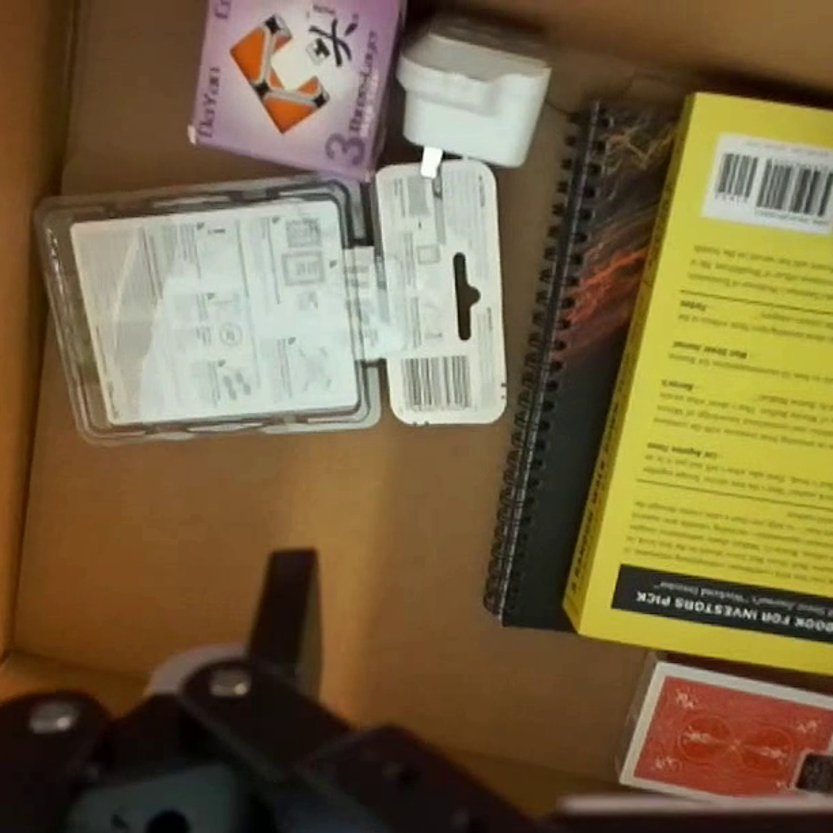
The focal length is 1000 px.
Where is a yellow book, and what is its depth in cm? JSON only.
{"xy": [799, 439], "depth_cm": 37.4}
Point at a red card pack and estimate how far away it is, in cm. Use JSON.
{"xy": [738, 738], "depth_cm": 44.4}
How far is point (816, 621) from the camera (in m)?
0.397
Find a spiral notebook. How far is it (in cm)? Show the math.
Location: (624, 140)
Opposite edges: (518, 625), (629, 105)
Size in the image = √((629 - 518)² + (625 - 105)²) = 532 px
Actual size ≈ 21.6 cm
Depth = focal length · actual size / size in the image = 1000 · 21.6 / 532 = 40.6 cm
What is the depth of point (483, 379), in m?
0.389
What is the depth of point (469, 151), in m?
0.337
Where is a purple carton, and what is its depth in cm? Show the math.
Location: (298, 56)
Opposite edges: (202, 60), (387, 90)
Size in the image = √((387 - 202)² + (90 - 60)²) = 187 px
Actual size ≈ 6.0 cm
Depth = focal length · actual size / size in the image = 1000 · 6.0 / 187 = 32.1 cm
